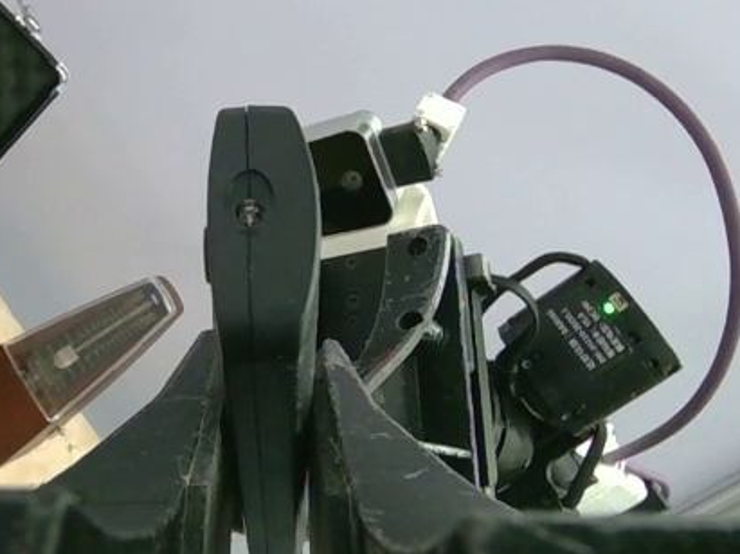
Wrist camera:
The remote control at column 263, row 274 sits 9.6cm from the camera.
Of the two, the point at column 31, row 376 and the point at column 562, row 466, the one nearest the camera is the point at column 562, row 466.
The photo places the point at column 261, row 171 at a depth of 9.7cm.
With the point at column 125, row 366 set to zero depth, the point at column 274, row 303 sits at -54.4cm.
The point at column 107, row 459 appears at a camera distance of 8.5cm.
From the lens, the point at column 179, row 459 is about 8.8cm away.
